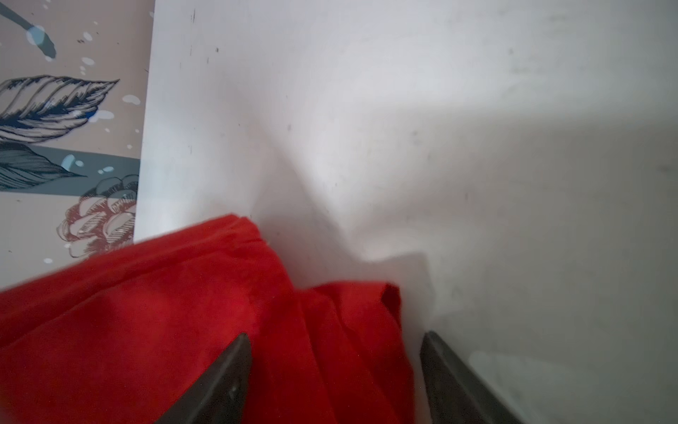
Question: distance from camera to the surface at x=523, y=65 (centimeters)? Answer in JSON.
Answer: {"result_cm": 7.7}

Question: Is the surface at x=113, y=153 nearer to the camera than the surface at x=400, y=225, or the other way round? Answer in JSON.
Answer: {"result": "surface at x=400, y=225"}

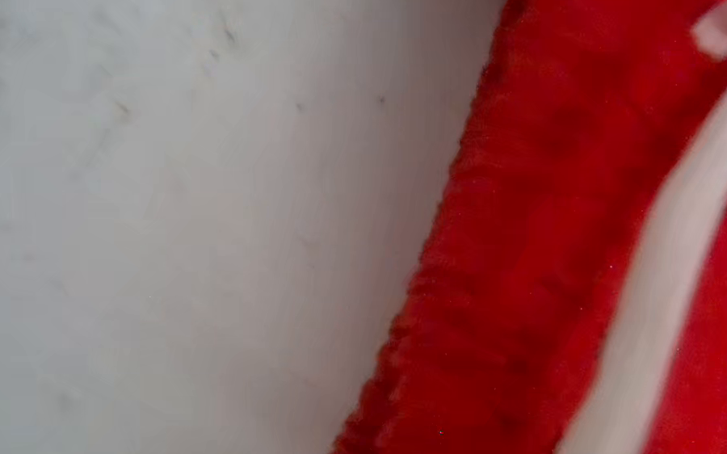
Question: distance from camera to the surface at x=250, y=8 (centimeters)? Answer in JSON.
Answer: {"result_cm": 10.0}

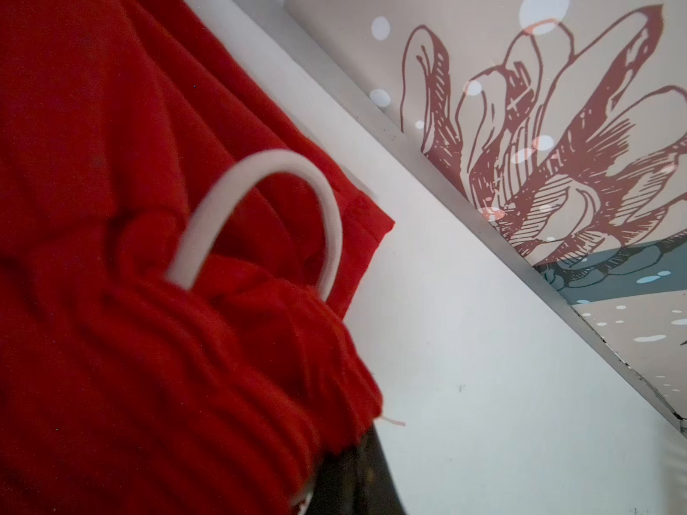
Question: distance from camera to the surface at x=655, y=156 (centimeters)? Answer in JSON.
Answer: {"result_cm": 15.1}

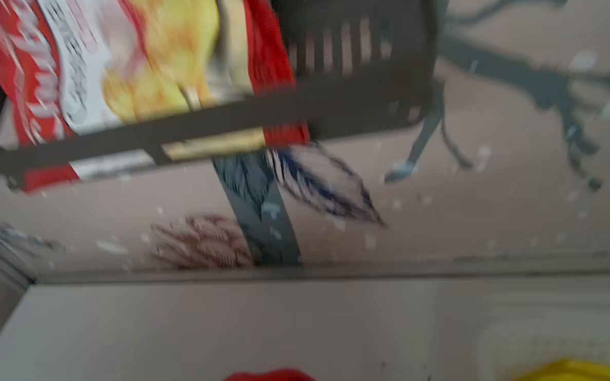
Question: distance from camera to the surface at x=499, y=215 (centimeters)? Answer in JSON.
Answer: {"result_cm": 49.2}

